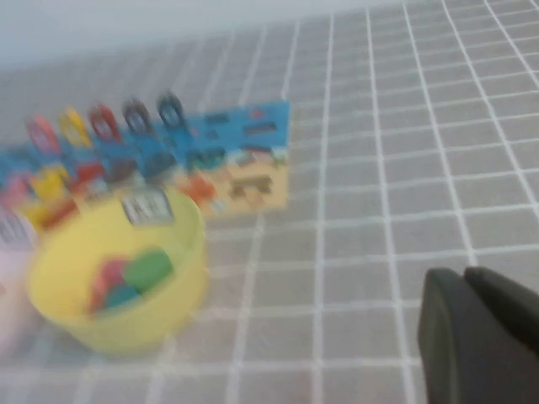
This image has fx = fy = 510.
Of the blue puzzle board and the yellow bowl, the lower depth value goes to the yellow bowl.
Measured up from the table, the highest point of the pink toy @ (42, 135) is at 3.7 cm.
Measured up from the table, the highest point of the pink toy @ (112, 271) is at 1.7 cm.
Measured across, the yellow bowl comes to 10.6 cm.
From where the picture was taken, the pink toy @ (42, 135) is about 56.0 cm away.
